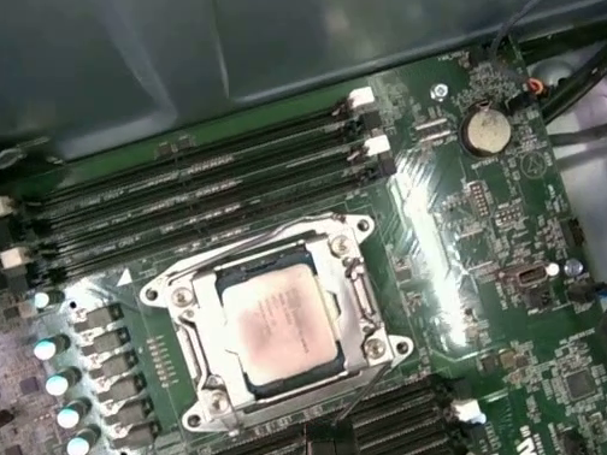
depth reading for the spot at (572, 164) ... 23.7 centimetres
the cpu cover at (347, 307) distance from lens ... 19.9 centimetres
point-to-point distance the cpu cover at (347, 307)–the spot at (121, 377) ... 9.7 centimetres
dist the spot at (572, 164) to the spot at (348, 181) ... 11.9 centimetres
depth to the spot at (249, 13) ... 13.7 centimetres
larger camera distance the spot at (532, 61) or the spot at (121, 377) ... the spot at (532, 61)
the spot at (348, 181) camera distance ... 20.5 centimetres
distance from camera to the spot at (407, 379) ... 20.6 centimetres
